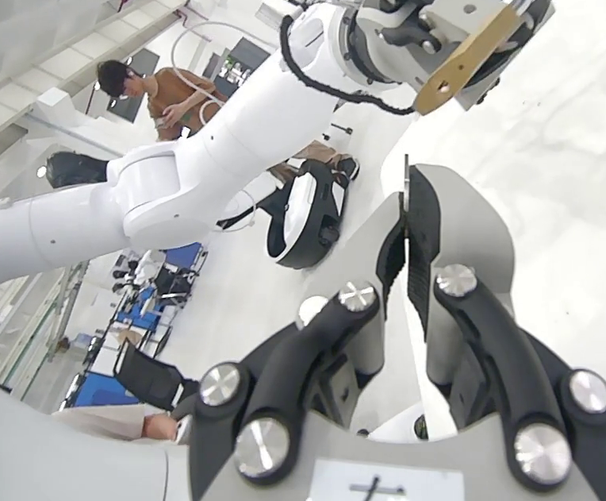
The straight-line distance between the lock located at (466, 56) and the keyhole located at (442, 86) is 16 millimeters.
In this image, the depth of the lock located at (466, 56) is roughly 138 millimeters.
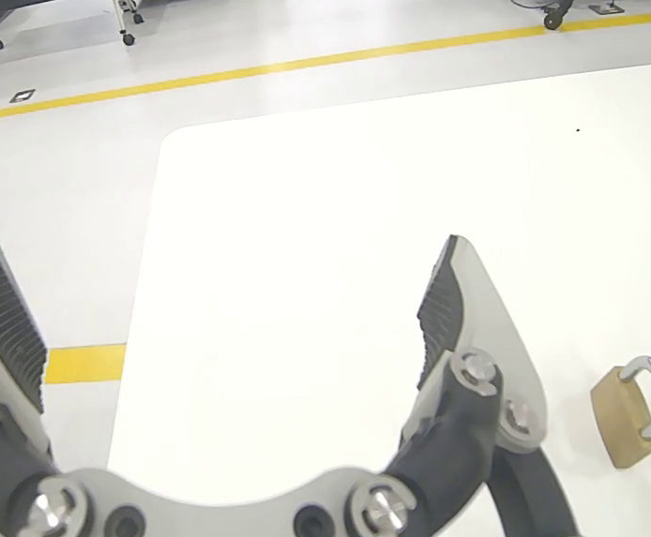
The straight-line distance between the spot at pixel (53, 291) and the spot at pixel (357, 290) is 1234 millimeters.
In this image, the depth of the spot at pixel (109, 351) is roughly 1117 millimeters.
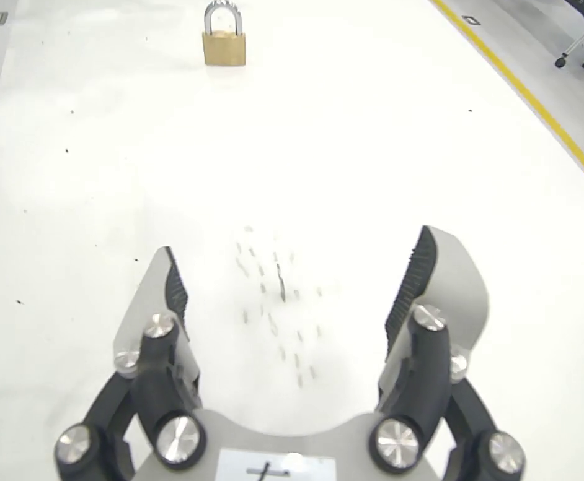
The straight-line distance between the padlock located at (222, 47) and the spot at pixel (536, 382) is 407 millimeters.
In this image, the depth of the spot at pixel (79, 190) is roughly 231 millimeters.
